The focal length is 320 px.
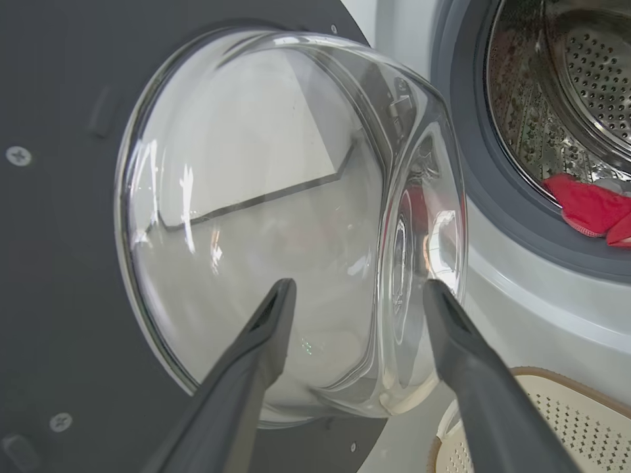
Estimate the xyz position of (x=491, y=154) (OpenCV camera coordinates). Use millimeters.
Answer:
(224, -105, 387)

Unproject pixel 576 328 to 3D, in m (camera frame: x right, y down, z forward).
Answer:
(0.300, 0.106, 0.336)

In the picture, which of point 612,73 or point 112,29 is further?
point 612,73

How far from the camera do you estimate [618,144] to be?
0.468 m

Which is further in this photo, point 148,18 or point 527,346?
point 527,346

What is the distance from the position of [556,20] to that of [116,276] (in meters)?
0.659

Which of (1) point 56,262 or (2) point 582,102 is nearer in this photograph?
(1) point 56,262

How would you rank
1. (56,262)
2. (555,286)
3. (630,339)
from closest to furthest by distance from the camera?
(56,262), (630,339), (555,286)

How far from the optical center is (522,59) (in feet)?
1.540

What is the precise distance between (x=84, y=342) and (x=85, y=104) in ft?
0.338

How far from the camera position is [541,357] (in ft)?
1.370

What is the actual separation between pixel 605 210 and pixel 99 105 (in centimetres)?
43.2

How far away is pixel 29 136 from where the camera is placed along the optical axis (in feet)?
0.432

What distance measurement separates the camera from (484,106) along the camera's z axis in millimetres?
369

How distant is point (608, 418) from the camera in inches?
13.26

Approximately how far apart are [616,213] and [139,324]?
0.420 m

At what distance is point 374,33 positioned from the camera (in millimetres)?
355

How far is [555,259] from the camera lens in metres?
0.332

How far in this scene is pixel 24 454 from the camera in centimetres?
12.5

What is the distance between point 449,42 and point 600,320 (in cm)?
33.6

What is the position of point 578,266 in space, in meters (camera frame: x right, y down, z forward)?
(0.279, 0.032, 0.311)

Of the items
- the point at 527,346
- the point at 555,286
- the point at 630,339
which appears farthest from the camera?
the point at 527,346

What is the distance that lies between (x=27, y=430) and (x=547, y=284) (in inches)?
17.84
